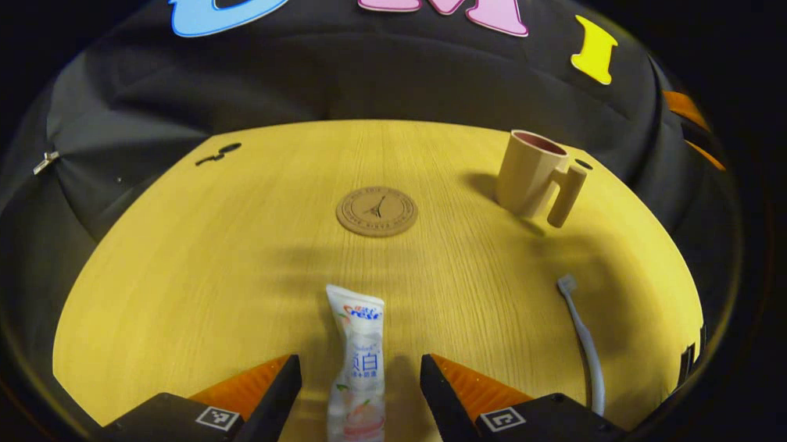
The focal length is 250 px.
Q1. Which side of the cup would you tap to send it away from the middle of the picture, right or left? Answer in JSON.
A1. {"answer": "left"}

Q2. Which side of the image, left or right, is nearer to the cup? Answer in JSON.
A2. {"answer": "right"}

